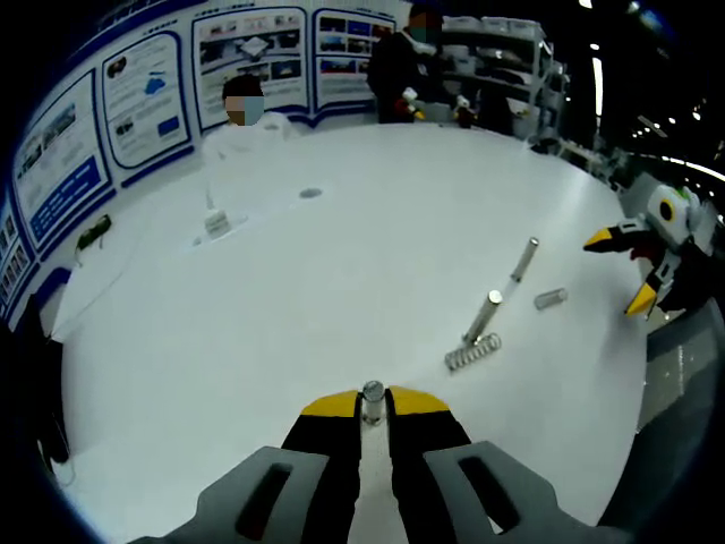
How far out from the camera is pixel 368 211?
352mm

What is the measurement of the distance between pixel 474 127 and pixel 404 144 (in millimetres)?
1090

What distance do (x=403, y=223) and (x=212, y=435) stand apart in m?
0.330

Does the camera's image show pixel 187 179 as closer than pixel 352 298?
No

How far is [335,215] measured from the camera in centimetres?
34.1

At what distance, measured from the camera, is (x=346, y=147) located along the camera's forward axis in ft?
2.112

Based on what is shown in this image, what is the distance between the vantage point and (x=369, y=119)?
210.7 centimetres

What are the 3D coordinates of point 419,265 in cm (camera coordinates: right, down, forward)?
(5.8, -1.3, 26.6)

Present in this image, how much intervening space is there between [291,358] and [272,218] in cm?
23.9

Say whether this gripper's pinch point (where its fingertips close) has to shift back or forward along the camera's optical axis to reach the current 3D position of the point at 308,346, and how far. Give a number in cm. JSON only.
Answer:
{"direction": "forward", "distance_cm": 7.8}

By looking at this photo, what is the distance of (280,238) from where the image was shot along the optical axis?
303 millimetres

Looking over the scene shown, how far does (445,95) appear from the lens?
1186mm

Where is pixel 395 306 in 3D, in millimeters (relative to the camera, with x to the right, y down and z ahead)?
(26, 28, 225)

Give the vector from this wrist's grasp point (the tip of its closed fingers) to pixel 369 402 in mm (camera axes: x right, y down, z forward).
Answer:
(-3, 7, -2)

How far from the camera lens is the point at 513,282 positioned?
246 millimetres

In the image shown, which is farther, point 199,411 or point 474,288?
point 474,288

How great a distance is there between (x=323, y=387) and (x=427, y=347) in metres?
0.091

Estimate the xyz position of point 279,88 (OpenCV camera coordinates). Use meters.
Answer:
(-0.717, -1.521, 1.397)

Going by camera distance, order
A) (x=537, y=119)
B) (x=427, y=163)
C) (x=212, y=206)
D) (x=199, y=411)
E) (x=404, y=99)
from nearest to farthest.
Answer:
(x=199, y=411)
(x=212, y=206)
(x=427, y=163)
(x=404, y=99)
(x=537, y=119)

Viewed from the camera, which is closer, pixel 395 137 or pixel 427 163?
pixel 427 163

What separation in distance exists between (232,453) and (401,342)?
16.7 centimetres

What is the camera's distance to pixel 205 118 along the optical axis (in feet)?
3.880

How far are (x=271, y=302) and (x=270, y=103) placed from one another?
199.8 cm

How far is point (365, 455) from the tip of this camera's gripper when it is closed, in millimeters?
64

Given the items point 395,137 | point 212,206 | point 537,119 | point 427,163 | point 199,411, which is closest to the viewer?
point 199,411

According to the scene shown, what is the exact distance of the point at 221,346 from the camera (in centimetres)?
18.6

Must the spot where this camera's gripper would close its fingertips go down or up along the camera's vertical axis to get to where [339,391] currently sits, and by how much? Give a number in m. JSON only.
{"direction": "down", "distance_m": 0.027}
